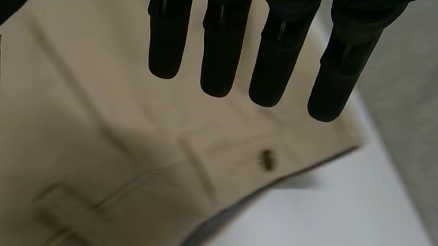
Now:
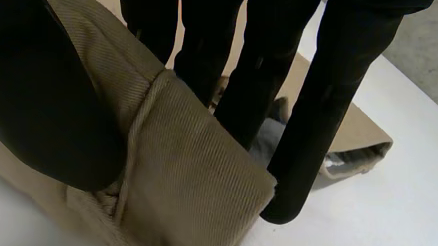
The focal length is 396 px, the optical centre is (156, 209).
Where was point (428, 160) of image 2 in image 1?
out of view
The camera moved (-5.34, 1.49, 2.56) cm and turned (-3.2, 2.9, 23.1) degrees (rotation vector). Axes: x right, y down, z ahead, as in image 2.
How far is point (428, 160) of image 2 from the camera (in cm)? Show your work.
Match in image 1: out of view, so can't triangulate
Depth by eye: about 40.5 cm
